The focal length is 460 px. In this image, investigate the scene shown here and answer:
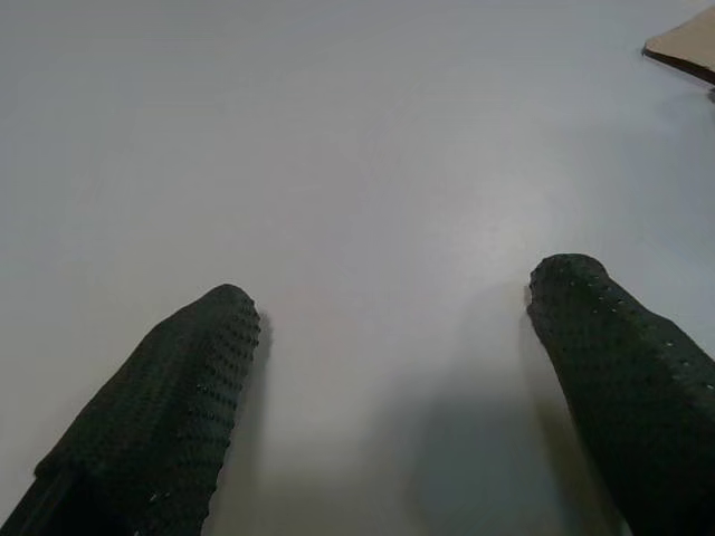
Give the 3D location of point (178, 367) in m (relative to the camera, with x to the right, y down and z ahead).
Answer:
(-0.030, 0.016, 0.073)

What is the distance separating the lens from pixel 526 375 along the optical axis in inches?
3.81

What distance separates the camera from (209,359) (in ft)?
0.246

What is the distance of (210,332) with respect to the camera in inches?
2.91

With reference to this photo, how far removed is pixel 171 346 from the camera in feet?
0.234

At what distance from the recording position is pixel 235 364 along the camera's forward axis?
76 mm

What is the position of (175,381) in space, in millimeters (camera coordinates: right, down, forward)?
(-30, 18, 74)

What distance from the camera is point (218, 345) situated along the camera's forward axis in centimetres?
7.5

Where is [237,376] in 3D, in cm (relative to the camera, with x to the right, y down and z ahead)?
(-2.1, 1.8, 7.6)

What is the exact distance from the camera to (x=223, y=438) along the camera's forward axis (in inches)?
2.91

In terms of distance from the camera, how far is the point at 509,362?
0.099 m

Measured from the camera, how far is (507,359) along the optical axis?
0.327 ft
